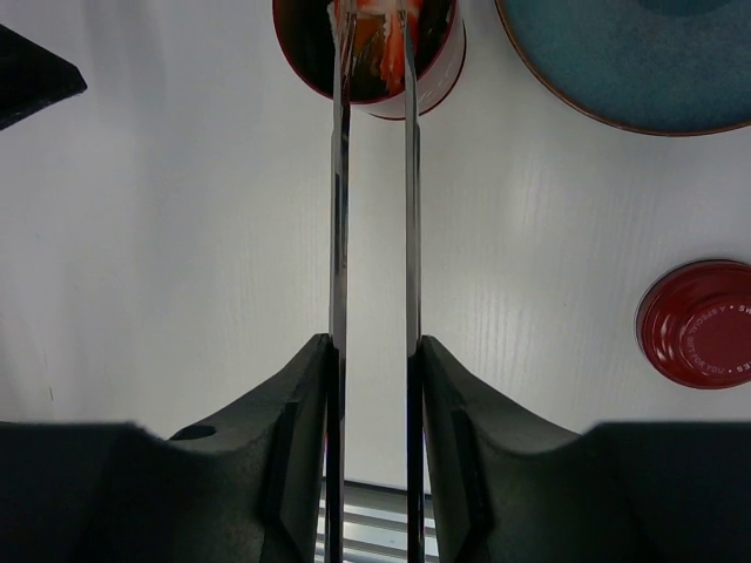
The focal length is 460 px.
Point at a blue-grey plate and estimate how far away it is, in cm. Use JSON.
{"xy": [658, 67], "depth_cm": 25.4}
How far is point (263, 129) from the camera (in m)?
0.328
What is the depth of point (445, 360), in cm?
11.9
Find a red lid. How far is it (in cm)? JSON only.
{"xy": [695, 313], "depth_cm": 27.3}
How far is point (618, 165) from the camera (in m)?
0.285
